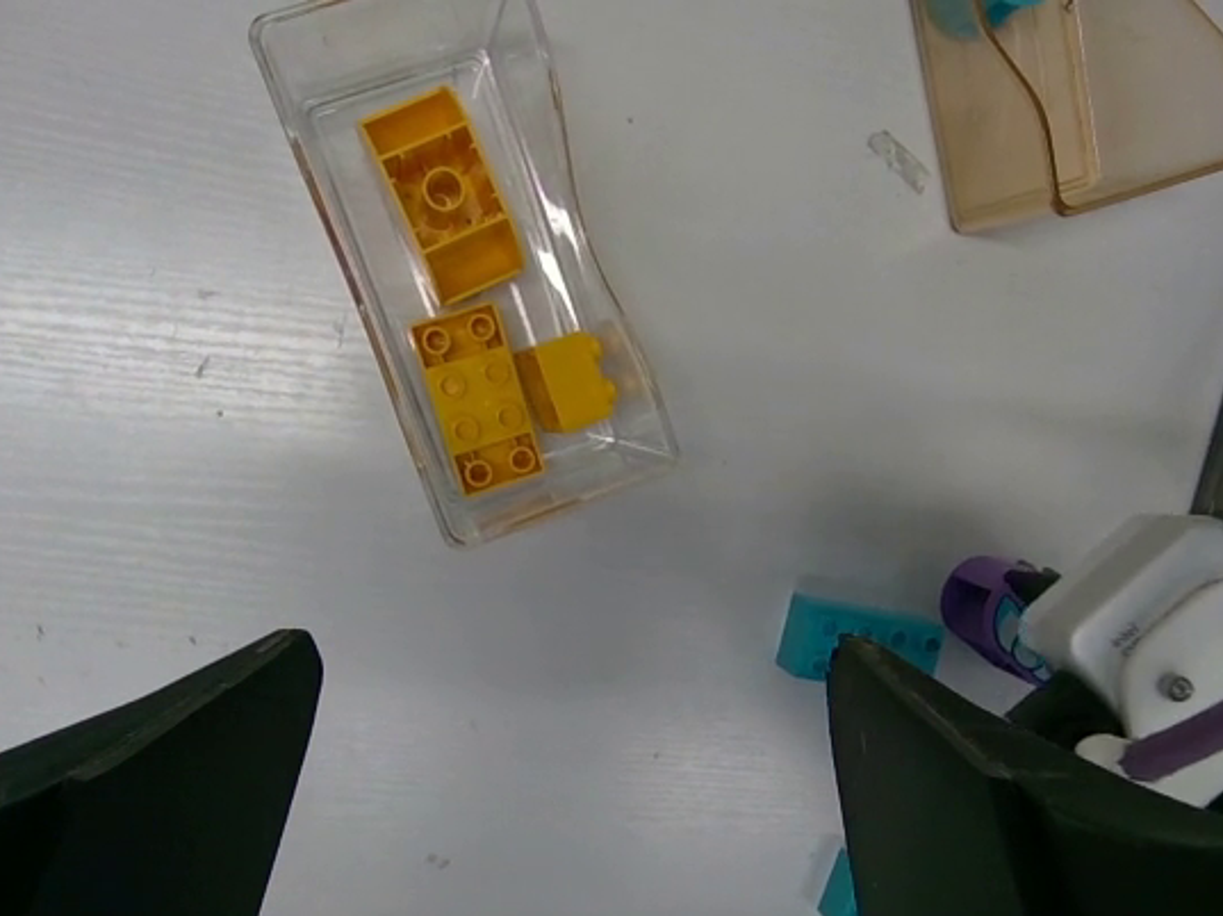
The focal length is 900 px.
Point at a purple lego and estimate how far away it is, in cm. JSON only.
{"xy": [982, 609], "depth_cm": 36.8}
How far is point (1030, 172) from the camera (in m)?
0.31
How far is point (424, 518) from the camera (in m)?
0.34
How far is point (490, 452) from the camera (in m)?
0.32
